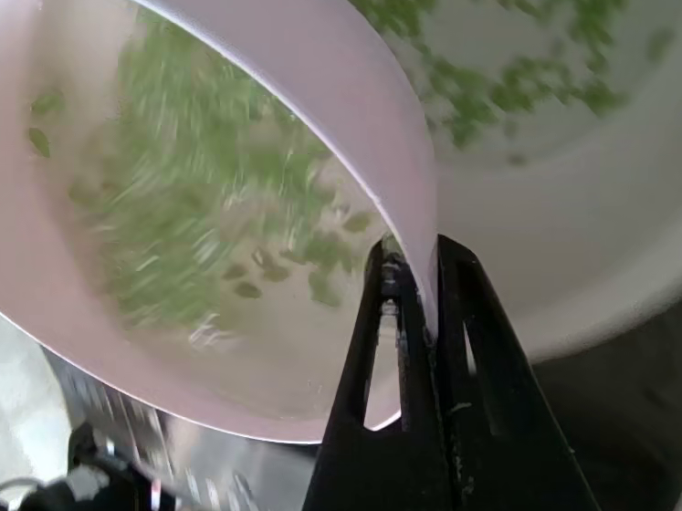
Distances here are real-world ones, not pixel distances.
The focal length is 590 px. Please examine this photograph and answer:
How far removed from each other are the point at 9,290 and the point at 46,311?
12 mm

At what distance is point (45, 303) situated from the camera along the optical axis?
0.185 meters

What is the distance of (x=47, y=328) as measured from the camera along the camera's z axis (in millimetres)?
186

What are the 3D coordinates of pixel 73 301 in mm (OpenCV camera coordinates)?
(-84, 15, 189)

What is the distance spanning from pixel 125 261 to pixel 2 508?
0.450m

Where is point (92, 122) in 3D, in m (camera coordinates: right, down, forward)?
(-0.069, -0.037, 0.168)

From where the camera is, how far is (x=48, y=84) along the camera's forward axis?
0.161 meters

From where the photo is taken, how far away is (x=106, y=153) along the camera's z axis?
6.83 inches

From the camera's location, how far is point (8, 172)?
0.555 ft

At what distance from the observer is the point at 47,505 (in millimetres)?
524

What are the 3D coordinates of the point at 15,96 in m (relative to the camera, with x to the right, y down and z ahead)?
(-0.085, -0.042, 0.160)

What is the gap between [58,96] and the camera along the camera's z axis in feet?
0.535

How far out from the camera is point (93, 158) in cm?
17.4

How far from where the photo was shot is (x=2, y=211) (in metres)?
0.172
